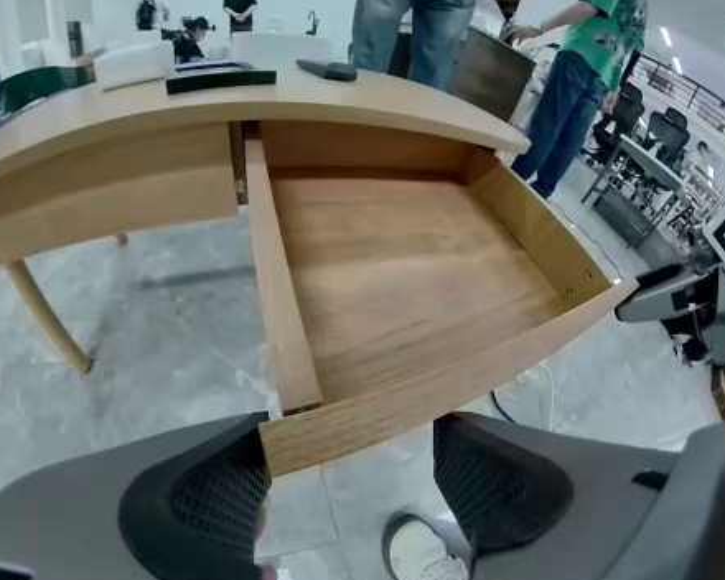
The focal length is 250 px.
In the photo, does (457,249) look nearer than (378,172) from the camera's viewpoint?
Yes

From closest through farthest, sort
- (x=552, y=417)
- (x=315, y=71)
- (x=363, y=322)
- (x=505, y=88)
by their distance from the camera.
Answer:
(x=363, y=322) → (x=315, y=71) → (x=552, y=417) → (x=505, y=88)

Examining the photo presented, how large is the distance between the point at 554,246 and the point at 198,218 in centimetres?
36.4

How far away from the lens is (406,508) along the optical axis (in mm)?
353

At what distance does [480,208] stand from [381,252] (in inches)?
6.93

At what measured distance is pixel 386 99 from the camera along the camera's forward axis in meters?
0.238

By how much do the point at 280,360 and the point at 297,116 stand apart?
0.191 m

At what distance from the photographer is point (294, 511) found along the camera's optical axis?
31.6cm

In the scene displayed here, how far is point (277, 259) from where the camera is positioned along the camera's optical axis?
0.342 feet

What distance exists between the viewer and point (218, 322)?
1.624ft

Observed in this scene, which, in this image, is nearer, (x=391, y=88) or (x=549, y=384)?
(x=391, y=88)

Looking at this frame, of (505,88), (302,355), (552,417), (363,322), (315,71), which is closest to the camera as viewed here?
(302,355)

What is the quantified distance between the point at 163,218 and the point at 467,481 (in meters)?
0.328

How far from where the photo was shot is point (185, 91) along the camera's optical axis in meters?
0.163

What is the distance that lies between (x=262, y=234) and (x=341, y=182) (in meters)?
0.133

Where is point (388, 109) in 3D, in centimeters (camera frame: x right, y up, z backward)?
(2.5, 16.8, -20.2)

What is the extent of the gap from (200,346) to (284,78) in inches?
19.51

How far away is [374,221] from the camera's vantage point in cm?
19.3

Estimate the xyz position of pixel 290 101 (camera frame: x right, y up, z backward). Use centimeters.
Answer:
(-5.5, 15.0, -16.5)

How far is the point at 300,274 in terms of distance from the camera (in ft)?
0.496

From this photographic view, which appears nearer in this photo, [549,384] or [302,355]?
[302,355]

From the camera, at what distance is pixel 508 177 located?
242 mm

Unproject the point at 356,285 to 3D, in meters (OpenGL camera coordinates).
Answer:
(-0.004, 0.003, -0.154)
